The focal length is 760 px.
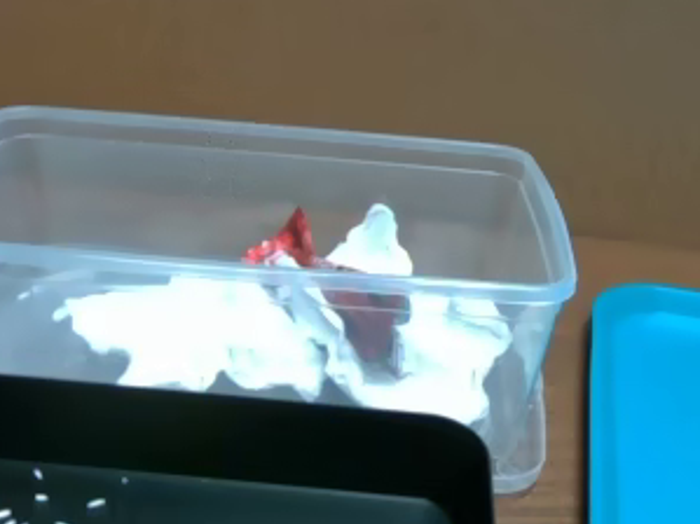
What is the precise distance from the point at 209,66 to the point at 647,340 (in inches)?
15.27

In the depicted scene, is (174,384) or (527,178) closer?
(174,384)

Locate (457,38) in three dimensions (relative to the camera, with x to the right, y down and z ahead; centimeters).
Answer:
(8.0, -16.3, 56.8)

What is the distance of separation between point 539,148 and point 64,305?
0.40 metres

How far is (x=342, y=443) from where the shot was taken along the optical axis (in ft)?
1.06

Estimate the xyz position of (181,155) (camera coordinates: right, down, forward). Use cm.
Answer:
(-10.0, -6.3, 47.0)

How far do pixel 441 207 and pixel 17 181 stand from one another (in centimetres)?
25.2

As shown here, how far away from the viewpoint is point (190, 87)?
24.71 inches

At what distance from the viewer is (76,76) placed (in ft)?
2.12

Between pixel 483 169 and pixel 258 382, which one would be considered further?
pixel 483 169

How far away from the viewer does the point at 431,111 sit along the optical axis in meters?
0.60

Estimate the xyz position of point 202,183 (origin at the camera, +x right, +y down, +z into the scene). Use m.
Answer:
(-0.089, -0.047, 0.477)

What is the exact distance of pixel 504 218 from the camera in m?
0.46

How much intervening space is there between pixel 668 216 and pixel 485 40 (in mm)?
203

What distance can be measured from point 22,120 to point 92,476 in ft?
0.77

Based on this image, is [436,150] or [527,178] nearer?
[527,178]

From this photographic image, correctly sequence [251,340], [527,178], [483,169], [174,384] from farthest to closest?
[483,169] → [527,178] → [174,384] → [251,340]

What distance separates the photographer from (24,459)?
1.133 ft

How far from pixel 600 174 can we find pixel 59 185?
0.39 metres

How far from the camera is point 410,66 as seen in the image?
58.4 centimetres

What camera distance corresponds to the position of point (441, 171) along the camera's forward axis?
0.46 metres

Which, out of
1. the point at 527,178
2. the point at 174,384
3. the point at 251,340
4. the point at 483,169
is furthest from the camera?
the point at 483,169

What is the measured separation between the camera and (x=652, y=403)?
40.4 cm
